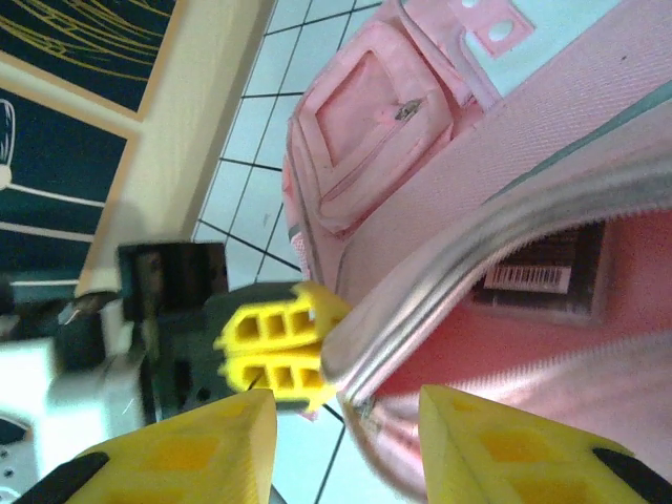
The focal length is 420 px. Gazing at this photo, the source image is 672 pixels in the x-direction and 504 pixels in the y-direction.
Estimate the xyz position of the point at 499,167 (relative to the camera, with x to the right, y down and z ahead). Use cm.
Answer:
(7.5, -4.1, 18.9)

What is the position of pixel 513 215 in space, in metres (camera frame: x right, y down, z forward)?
(0.046, -0.010, 0.106)

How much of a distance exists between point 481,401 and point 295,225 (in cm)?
26.6

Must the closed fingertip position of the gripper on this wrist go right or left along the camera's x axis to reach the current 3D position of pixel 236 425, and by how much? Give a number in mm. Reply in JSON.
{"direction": "left", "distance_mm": 19}

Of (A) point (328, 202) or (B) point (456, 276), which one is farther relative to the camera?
(A) point (328, 202)

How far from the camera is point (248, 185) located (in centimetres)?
55.8

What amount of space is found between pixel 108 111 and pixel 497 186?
612 mm

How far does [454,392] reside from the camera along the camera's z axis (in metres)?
0.09

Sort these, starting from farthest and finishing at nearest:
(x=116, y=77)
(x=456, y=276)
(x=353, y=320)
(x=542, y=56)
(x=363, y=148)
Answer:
(x=116, y=77) → (x=363, y=148) → (x=542, y=56) → (x=353, y=320) → (x=456, y=276)

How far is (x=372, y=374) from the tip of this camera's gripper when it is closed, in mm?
46

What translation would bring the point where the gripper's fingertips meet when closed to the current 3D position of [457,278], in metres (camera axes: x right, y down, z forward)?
(0.030, -0.029, 0.016)

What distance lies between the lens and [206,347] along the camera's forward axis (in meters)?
0.17

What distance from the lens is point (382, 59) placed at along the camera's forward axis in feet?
1.00

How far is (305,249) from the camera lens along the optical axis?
0.31 meters

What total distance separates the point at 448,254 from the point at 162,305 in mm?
134

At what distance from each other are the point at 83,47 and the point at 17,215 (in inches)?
9.84

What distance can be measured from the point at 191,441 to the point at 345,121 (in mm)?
286

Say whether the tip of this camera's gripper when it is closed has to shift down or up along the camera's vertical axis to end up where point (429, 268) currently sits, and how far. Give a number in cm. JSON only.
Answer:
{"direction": "up", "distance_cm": 3.1}

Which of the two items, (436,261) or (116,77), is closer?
(436,261)

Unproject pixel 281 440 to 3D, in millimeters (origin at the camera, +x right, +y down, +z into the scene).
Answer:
(-52, 177, 397)

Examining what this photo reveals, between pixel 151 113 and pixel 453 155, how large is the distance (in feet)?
1.88

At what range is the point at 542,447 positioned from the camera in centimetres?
6.6

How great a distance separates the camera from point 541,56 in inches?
7.95

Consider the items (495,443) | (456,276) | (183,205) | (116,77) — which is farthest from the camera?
(183,205)

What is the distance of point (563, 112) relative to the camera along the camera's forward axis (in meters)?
0.18

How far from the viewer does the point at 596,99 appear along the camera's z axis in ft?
0.55

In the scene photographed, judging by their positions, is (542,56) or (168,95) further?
(168,95)
